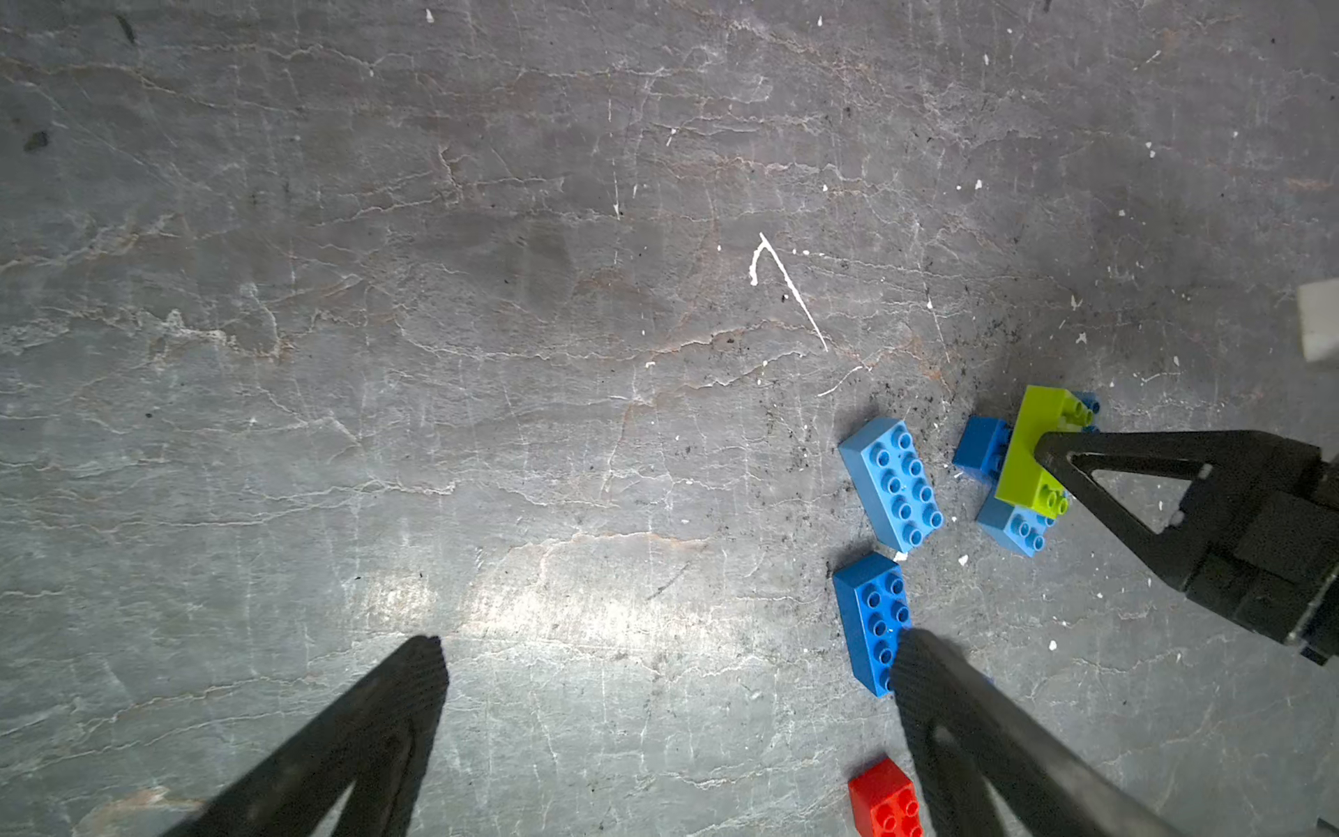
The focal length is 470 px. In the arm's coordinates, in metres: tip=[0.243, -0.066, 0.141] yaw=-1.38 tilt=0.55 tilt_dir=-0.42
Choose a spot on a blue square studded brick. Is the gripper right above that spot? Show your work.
Blue square studded brick: at (1011, 524)
Going straight down, the gripper lands at: (574, 509)
Error right in the image ~ 0.261 m
Error up in the image ~ -0.027 m
Image right, in the arm's axes = (cos(yaw), sin(yaw)) = (cos(-1.38), sin(-1.38)) = (0.190, -0.982)
Image up, in the arm's axes = (-sin(yaw), cos(yaw)) = (0.982, 0.190)
Move = error right * image right + error up * image up = 0.261 * (0.190, -0.982) + (-0.027) * (0.982, 0.190) = (0.023, -0.261) m
Goal = tip + move = (0.243, -0.066) + (0.023, -0.261) = (0.266, -0.327) m
Distance to move = sqrt(0.023**2 + (-0.261)**2) = 0.262 m
Lined up (within 0.02 m)? 0.262 >= 0.02, so no
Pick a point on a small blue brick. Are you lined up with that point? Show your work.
Small blue brick: at (886, 469)
Going straight down, the gripper lands at: (574, 509)
Error right in the image ~ 0.161 m
Error up in the image ~ 0.012 m
Image right, in the arm's axes = (cos(yaw), sin(yaw)) = (cos(-1.38), sin(-1.38)) = (0.190, -0.982)
Image up, in the arm's axes = (-sin(yaw), cos(yaw)) = (0.982, 0.190)
Move = error right * image right + error up * image up = 0.161 * (0.190, -0.982) + 0.012 * (0.982, 0.190) = (0.042, -0.156) m
Goal = tip + move = (0.243, -0.066) + (0.042, -0.156) = (0.285, -0.222) m
Distance to move = sqrt(0.042**2 + (-0.156)**2) = 0.162 m
Lined up (within 0.02 m)? 0.162 >= 0.02, so no
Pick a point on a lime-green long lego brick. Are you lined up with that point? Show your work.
Lime-green long lego brick: at (1053, 411)
Going straight down, the gripper lands at: (574, 509)
Error right in the image ~ 0.247 m
Error up in the image ~ 0.040 m
Image right, in the arm's axes = (cos(yaw), sin(yaw)) = (cos(-1.38), sin(-1.38)) = (0.190, -0.982)
Image up, in the arm's axes = (-sin(yaw), cos(yaw)) = (0.982, 0.190)
Move = error right * image right + error up * image up = 0.247 * (0.190, -0.982) + 0.040 * (0.982, 0.190) = (0.086, -0.235) m
Goal = tip + move = (0.243, -0.066) + (0.086, -0.235) = (0.329, -0.301) m
Distance to move = sqrt(0.086**2 + (-0.235)**2) = 0.250 m
Lined up (within 0.02 m)? 0.250 >= 0.02, so no
